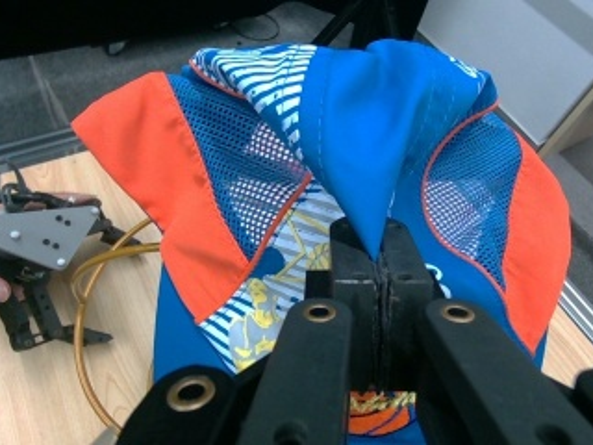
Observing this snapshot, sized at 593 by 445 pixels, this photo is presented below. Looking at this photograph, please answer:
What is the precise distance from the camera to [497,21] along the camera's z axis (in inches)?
51.90

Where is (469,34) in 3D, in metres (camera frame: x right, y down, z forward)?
(0.641, -0.696, 1.432)

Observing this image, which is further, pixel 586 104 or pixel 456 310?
pixel 586 104

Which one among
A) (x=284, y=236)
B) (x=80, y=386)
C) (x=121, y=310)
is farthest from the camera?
(x=121, y=310)

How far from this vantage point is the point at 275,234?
0.133 m

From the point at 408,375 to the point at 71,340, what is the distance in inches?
14.75

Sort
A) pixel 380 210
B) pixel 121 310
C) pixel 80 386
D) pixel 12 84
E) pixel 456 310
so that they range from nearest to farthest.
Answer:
pixel 456 310 < pixel 380 210 < pixel 80 386 < pixel 121 310 < pixel 12 84

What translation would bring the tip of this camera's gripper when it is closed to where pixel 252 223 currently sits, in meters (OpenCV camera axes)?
(-0.033, -0.006, 0.024)

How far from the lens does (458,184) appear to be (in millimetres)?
134

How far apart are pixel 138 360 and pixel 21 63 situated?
150.1cm

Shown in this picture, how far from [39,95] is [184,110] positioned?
1.549m

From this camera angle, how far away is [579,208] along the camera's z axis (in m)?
1.322

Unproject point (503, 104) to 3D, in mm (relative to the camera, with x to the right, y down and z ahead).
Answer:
(766, -436, 1426)

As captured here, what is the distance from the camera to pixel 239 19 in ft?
5.299

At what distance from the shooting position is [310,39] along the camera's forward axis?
1.716 m

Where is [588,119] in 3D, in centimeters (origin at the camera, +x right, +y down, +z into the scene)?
(102.0, -36.0, 131.5)

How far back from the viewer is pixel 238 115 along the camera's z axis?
13.4 centimetres

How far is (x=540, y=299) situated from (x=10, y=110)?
1623mm

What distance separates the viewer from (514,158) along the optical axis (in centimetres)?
13.7

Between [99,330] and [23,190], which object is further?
[99,330]

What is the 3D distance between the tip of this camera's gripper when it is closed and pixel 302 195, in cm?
3.0

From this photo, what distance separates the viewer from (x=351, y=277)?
0.081 metres

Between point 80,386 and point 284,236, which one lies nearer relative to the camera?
point 284,236

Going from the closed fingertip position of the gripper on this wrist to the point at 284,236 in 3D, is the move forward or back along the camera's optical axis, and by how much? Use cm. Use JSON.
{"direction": "forward", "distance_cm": 2.1}

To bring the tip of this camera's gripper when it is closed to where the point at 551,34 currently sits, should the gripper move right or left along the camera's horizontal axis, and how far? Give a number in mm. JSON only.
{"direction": "right", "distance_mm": 776}

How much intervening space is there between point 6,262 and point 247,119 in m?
0.298

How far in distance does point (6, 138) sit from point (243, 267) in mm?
1477
